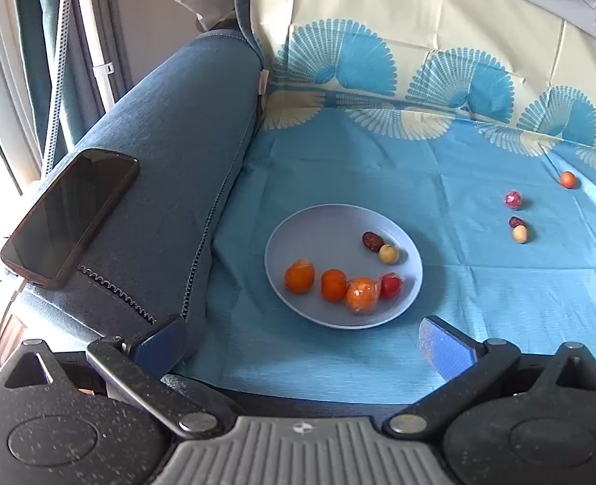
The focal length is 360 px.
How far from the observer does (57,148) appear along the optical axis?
0.69 m

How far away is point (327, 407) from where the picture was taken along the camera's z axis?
33.6 cm

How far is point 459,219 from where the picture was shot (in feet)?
1.74

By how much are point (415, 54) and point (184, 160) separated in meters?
0.55

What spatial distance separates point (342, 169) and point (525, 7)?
0.58 m

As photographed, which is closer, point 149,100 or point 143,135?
point 143,135

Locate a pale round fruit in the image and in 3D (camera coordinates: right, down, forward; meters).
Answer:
[387, 253], at (0.115, 0.015, 0.451)

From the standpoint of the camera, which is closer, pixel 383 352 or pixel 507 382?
pixel 507 382

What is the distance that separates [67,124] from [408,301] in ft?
2.81

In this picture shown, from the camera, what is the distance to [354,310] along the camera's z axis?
39.8 centimetres

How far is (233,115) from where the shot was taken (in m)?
0.55

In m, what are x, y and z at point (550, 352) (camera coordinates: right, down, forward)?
(0.325, 0.145, 0.361)

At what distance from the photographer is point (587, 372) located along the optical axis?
0.07m

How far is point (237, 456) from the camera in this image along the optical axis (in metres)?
0.05

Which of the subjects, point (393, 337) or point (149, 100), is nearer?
point (393, 337)

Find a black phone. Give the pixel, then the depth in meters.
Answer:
(70,216), 0.271 meters

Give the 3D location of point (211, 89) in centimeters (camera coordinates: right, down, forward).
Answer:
(-13.6, -23.6, 50.9)

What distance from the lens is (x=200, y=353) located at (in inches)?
14.24

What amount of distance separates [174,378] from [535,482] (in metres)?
0.32

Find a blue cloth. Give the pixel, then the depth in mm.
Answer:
(484, 284), 442 mm
